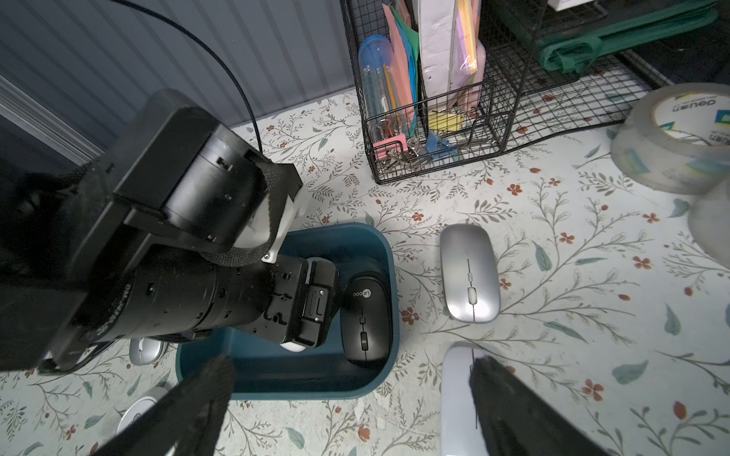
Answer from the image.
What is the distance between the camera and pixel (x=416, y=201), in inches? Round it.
15 inches

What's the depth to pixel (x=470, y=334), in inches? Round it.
11 inches

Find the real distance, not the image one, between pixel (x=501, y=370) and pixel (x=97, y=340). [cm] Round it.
16 centimeters

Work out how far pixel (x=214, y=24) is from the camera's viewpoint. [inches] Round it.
19 inches

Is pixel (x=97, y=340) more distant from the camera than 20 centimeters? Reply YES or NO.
NO

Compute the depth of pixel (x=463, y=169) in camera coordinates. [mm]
375 millimeters

